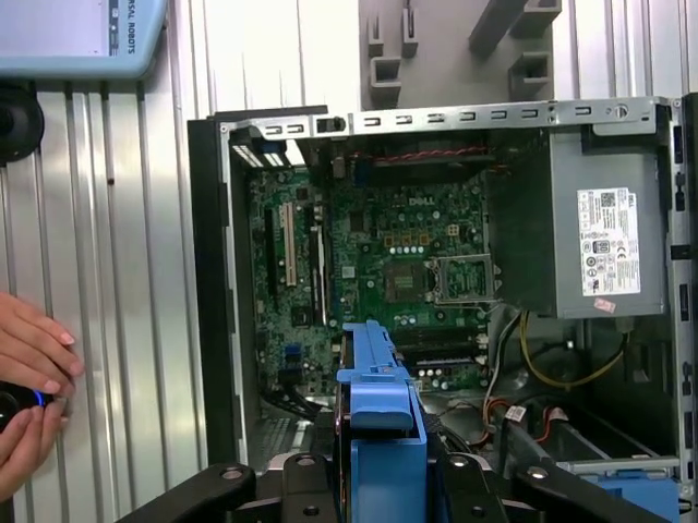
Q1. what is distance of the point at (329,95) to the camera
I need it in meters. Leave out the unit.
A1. 0.469

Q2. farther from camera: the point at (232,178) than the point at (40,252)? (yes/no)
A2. no

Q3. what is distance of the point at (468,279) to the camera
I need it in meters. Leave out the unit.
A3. 0.458

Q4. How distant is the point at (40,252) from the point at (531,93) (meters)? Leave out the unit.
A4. 0.563

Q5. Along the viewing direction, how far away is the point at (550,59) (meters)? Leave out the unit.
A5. 0.425

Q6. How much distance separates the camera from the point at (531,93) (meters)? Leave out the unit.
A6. 0.449

